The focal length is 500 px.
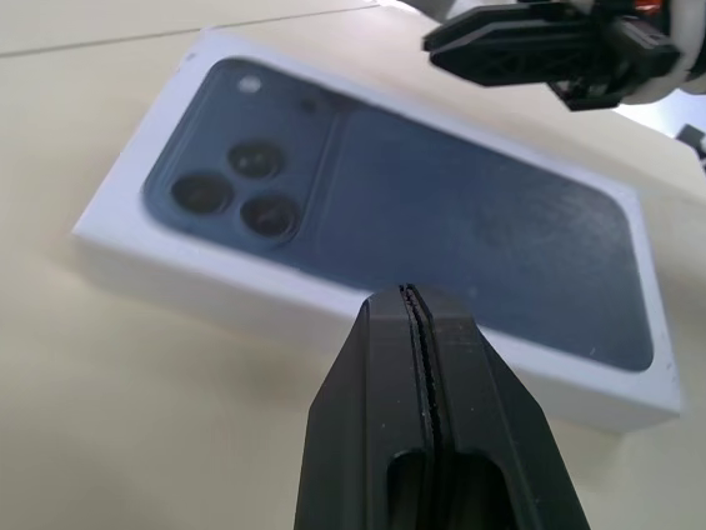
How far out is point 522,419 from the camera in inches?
2.52

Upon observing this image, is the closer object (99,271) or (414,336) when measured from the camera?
(414,336)

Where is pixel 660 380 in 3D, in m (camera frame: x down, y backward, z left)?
(0.037, -0.155, -0.098)

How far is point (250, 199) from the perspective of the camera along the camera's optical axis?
5.57 inches

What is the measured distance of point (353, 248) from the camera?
0.465ft

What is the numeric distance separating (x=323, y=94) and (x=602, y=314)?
12.4 cm

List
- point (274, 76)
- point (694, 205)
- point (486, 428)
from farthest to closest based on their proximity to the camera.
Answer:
point (694, 205) > point (274, 76) > point (486, 428)

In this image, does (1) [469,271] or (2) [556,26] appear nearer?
(1) [469,271]

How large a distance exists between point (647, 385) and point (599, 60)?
14.4 cm

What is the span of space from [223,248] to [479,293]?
0.074 metres

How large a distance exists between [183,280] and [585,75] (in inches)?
7.77

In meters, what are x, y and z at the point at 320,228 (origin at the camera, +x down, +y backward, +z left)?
(-0.011, -0.143, 0.009)

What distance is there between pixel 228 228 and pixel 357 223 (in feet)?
0.125

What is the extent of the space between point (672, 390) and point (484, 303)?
7.1 cm

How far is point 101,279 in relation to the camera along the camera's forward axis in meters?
0.137

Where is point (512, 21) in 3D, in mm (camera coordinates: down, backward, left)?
(-107, -212, -70)

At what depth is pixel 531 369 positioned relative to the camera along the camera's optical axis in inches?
5.46

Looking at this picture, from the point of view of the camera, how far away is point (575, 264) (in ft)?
0.557

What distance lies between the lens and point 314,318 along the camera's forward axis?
133 millimetres

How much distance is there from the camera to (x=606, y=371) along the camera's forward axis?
0.149 meters

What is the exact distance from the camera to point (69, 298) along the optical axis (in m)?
0.135

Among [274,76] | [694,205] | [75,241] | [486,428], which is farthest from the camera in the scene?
[694,205]

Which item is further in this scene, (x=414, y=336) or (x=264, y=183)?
(x=264, y=183)
